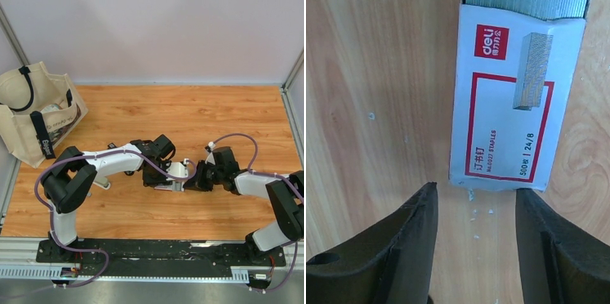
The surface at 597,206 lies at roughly 15.2 cm from the camera.
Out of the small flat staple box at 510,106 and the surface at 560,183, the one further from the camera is the surface at 560,183.
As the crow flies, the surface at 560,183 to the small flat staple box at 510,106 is 4.9 cm.
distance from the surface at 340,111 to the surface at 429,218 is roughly 6.0 cm
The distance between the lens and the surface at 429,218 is 11.6 cm.
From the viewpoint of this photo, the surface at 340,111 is 14.4 cm away.
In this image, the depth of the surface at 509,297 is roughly 19.5 cm.
